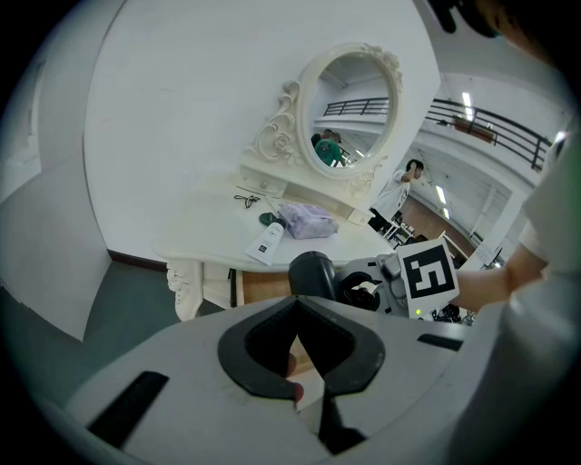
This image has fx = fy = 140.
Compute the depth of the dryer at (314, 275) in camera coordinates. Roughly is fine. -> 0.18 m
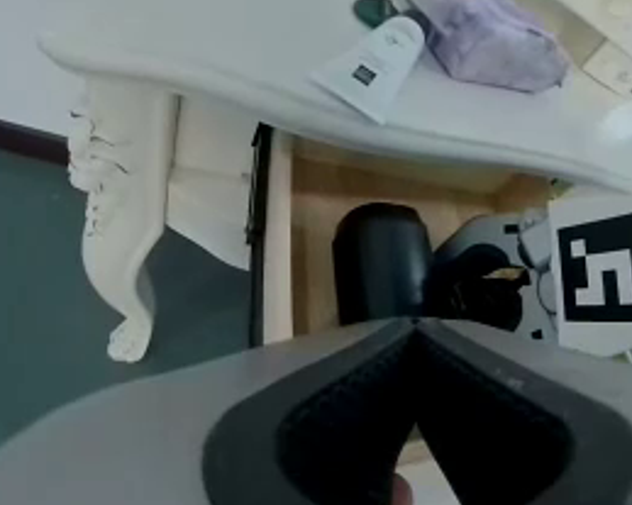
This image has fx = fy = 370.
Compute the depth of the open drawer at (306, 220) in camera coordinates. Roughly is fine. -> 0.33 m
